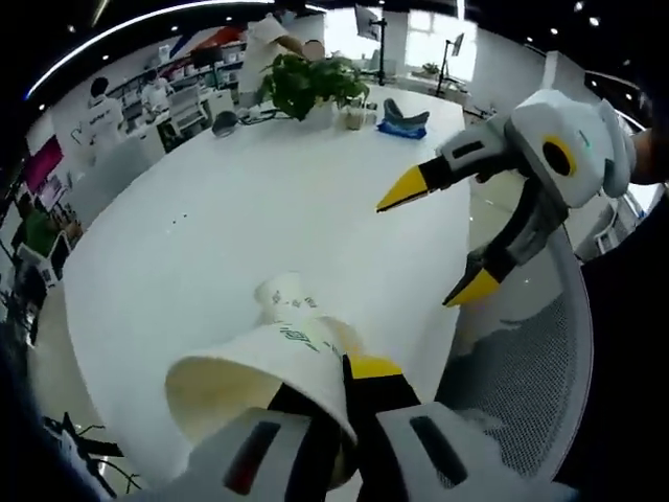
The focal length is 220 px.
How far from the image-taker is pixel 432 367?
0.25 m

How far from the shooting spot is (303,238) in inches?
15.19

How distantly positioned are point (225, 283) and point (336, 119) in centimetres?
77.3

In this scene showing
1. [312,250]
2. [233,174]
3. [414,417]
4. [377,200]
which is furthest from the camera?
[233,174]

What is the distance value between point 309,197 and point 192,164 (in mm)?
509

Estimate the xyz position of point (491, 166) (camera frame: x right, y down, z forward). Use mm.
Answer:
(115, -63, 129)

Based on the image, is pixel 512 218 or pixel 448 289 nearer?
pixel 512 218

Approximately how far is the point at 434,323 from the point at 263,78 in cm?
86.1

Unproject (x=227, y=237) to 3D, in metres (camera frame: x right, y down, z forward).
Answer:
(-0.216, -0.024, 0.389)

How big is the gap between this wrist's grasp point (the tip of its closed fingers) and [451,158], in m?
0.15

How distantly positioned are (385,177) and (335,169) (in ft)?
0.41

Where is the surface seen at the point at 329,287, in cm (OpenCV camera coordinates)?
(-1.4, 5.4, 32.6)

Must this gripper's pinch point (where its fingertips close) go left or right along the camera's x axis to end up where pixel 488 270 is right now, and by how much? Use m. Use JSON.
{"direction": "right", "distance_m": 0.118}

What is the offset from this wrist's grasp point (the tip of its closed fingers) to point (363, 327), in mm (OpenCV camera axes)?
(35, 54, 161)

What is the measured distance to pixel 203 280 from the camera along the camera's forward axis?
0.33m

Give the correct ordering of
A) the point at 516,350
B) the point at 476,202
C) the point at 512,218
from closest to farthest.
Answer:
1. the point at 512,218
2. the point at 516,350
3. the point at 476,202

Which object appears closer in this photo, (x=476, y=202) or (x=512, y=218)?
(x=512, y=218)

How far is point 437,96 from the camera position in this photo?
2250mm

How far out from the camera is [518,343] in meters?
0.22

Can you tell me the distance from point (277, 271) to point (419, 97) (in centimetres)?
159.2

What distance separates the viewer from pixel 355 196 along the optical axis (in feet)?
1.51

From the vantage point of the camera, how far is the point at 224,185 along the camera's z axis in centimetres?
50.4

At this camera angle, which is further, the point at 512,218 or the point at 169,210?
the point at 169,210

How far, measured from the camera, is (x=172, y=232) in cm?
40.3

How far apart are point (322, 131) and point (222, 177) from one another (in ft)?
1.28

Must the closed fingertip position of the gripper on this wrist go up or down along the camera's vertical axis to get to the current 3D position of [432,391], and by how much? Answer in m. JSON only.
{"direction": "down", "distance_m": 0.132}

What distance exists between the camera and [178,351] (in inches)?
9.75
